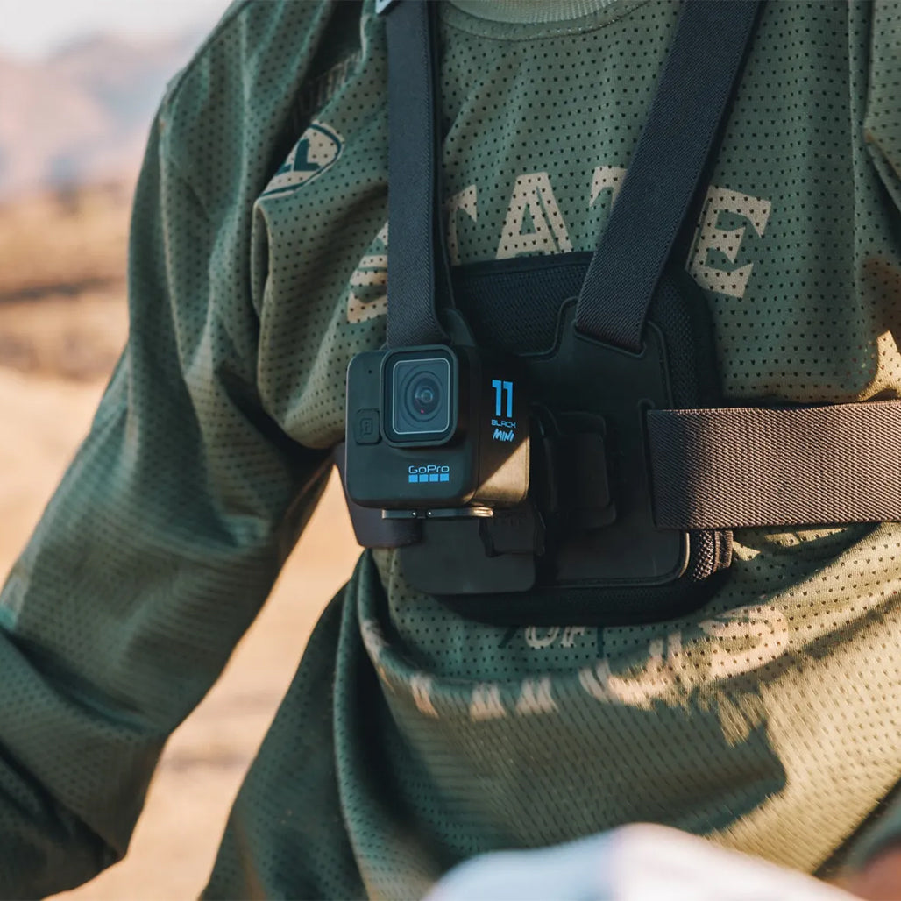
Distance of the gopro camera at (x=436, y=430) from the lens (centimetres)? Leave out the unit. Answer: 73.1
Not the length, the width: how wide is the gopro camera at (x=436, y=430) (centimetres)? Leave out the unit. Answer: 5.6
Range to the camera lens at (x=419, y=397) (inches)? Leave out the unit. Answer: 29.0
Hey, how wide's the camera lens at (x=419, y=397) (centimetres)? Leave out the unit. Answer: 2.9
